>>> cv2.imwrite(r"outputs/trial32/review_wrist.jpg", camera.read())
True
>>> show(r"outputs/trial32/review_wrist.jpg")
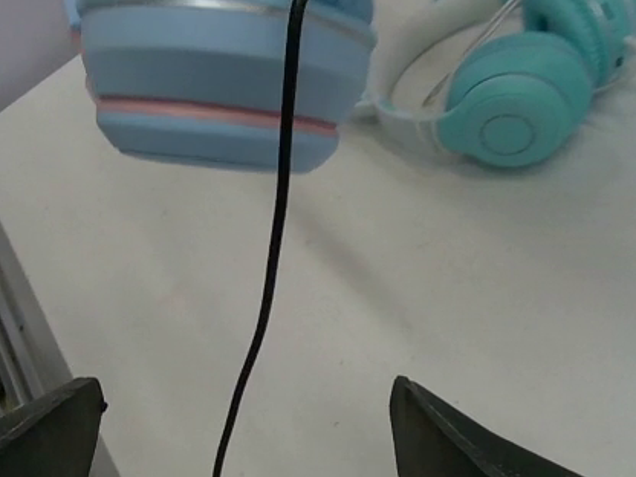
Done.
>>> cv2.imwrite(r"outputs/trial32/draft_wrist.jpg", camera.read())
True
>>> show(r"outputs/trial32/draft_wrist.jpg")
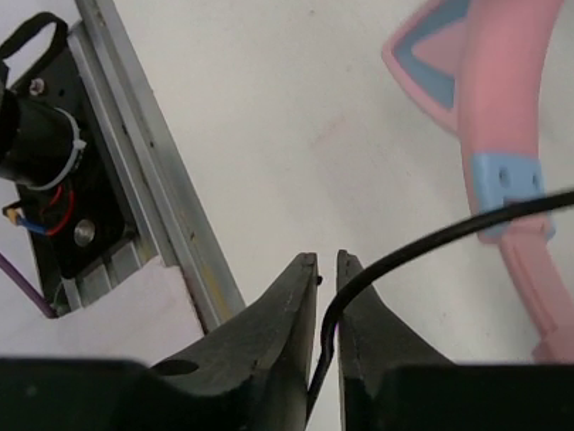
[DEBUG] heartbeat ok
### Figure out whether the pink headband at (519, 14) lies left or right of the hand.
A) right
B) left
A)

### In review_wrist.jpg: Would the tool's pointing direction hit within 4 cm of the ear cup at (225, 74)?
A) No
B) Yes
A)

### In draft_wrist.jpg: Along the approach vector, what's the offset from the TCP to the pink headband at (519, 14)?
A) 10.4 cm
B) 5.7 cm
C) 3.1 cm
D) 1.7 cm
B)

